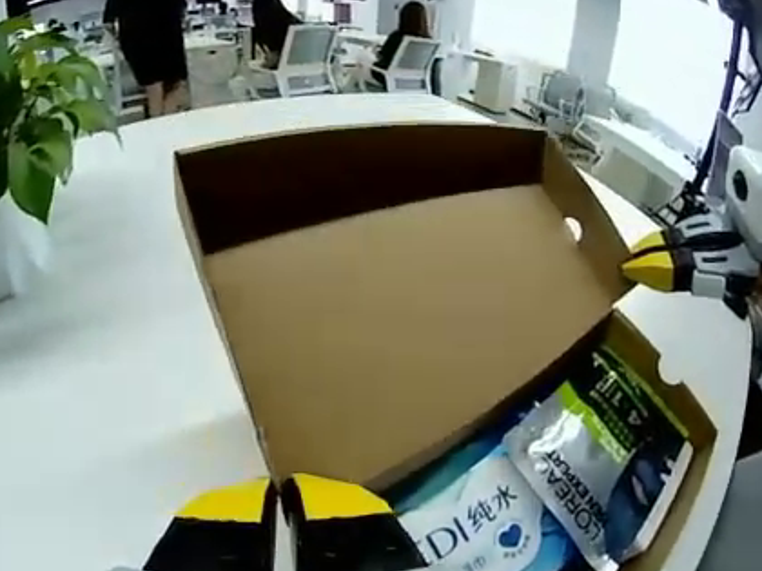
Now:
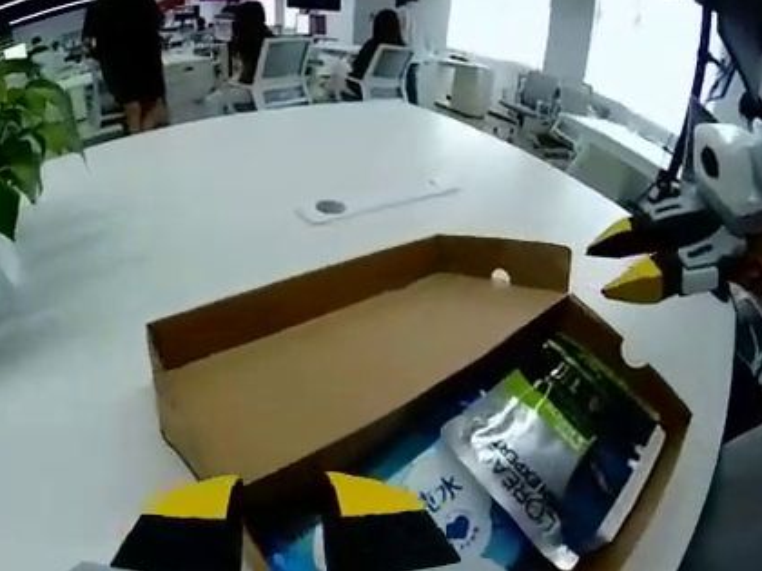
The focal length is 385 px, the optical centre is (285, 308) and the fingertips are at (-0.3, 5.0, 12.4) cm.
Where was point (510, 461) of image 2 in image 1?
[563, 472]
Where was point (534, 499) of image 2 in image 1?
[583, 510]
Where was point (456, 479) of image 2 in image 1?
[511, 488]
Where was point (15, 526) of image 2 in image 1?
[44, 529]
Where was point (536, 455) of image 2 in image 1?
[584, 467]
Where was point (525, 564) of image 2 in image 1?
out of view
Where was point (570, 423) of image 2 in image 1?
[613, 436]
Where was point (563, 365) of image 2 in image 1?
[607, 378]
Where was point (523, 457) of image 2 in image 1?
[574, 468]
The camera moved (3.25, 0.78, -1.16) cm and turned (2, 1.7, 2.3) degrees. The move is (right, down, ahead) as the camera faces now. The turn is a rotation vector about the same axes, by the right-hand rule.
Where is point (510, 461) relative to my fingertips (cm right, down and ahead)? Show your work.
Match in image 1: (563, 472)
Lens distortion: too large to triangulate
Depth ≈ 17.8 cm
Right of the camera ≈ 12.7 cm
Down from the camera ≈ 8.6 cm
From the fingertips = (right, down, depth) − fingertips = (12.7, 8.6, 17.8) − (-0.3, 5.0, 12.4) = (13.0, 3.6, 5.4) cm
Is that point where the fingertips would close? no
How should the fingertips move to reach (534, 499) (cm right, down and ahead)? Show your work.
Match in image 1: (583, 510)
Lens distortion: too large to triangulate
Depth ≈ 15.8 cm
Right of the camera ≈ 13.6 cm
Down from the camera ≈ 10.4 cm
From the fingertips = (right, down, depth) − fingertips = (13.6, 10.4, 15.8) − (-0.3, 5.0, 12.4) = (13.9, 5.4, 3.4) cm
Is that point where the fingertips would close? no
